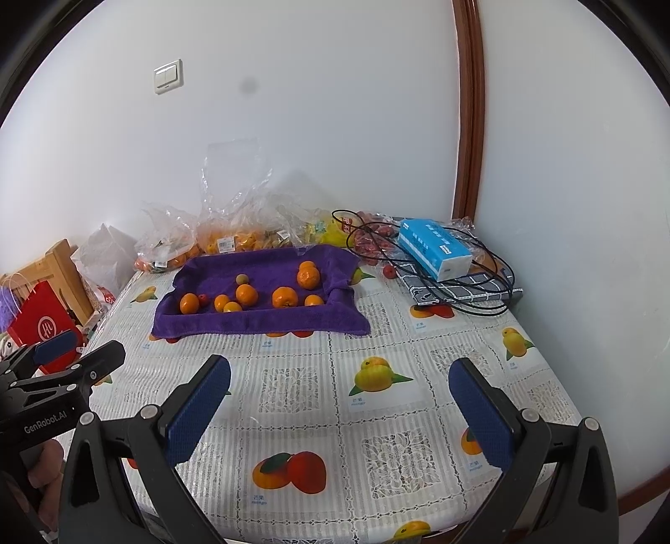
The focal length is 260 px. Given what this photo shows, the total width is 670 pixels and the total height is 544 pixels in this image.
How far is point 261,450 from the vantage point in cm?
24.7

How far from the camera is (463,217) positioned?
69.7 centimetres

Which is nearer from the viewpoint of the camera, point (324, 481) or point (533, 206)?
point (324, 481)

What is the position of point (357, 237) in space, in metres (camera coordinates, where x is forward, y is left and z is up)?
(0.591, -0.041, 0.110)

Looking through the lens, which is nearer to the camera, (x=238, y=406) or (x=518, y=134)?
(x=238, y=406)

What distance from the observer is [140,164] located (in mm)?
532

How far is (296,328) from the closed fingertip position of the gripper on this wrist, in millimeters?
286

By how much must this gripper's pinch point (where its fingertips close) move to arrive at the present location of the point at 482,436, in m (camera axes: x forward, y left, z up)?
(-0.059, -0.050, -0.018)

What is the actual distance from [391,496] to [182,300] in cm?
45.4

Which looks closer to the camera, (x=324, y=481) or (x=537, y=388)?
(x=324, y=481)

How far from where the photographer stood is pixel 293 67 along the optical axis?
458 mm

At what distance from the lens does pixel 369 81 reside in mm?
495

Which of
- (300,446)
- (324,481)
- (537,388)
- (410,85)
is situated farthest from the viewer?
(410,85)

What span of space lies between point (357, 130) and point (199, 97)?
43.6 cm

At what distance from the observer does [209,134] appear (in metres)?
0.53

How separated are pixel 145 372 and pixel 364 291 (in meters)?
0.42

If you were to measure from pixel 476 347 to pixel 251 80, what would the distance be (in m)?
0.75

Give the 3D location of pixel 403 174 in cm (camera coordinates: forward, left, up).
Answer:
(65.1, -17.4, 30.3)

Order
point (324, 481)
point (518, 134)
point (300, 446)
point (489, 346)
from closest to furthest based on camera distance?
point (324, 481)
point (300, 446)
point (489, 346)
point (518, 134)

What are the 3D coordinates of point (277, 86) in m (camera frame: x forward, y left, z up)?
(0.485, 0.154, 0.488)

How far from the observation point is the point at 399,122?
565 mm

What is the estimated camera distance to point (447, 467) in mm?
218

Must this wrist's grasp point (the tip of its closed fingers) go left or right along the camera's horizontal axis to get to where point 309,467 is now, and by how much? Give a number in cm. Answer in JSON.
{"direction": "left", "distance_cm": 3.5}

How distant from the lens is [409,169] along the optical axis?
25.36 inches

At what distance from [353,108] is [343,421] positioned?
26.00 inches

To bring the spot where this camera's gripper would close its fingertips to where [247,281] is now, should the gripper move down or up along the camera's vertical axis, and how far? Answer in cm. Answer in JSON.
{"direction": "up", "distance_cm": 4.3}

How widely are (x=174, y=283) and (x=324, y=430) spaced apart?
41.2cm
